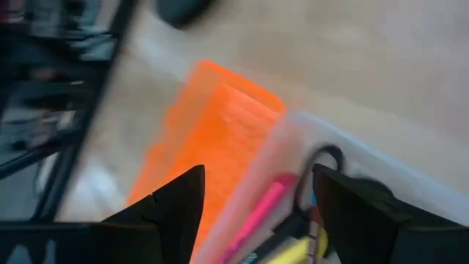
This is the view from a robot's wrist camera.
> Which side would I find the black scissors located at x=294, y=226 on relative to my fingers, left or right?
right
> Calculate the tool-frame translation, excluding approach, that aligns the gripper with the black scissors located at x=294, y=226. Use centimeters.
right: 3.3, down: 7.2
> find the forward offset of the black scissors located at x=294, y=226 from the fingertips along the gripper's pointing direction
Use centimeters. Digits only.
4.4
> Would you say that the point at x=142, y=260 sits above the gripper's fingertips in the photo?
no
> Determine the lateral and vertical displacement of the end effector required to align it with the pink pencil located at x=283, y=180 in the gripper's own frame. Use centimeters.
right: 3.1, down: 5.3
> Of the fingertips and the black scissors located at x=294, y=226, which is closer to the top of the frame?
the fingertips
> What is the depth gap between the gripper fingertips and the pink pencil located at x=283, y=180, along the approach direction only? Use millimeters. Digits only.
79
